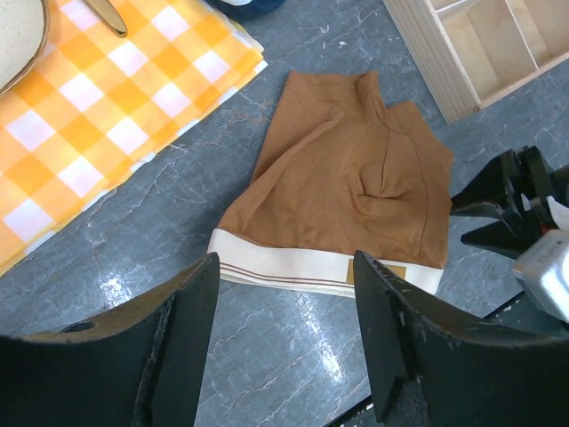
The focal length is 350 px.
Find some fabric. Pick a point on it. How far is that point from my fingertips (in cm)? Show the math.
Where the fingertips would meet: at (285, 258), depth ≈ 14.9 cm
Fabric: at (352, 173), depth ≈ 35.9 cm
Ahead = object depth − fingertip depth = 35.9 − 14.9 = 21.0 cm
Right of the fingertips ≈ 6.7 cm
Down from the fingertips ≈ -6.2 cm
Straight-line distance = √(ahead² + right² + down²) = √(21.0² + 6.7² + (-6.2)²) = 22.9 cm
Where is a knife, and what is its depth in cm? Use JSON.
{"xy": [111, 13], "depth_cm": 30.1}
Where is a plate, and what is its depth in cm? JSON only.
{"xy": [24, 18], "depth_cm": 27.0}
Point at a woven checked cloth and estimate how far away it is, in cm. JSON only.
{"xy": [105, 100], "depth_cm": 29.4}
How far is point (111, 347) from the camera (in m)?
0.060
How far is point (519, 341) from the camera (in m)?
0.043
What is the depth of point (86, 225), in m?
0.286
